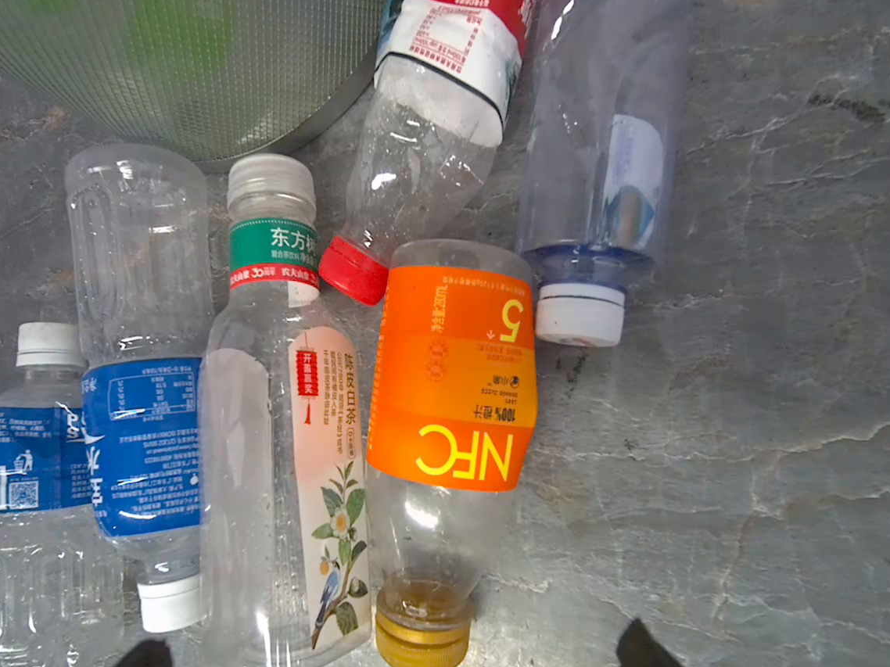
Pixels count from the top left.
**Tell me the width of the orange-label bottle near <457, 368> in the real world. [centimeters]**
roughly 6.2 cm

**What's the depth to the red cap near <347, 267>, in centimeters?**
roughly 23.0 cm

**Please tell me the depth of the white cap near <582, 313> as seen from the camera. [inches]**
roughly 7.7 in

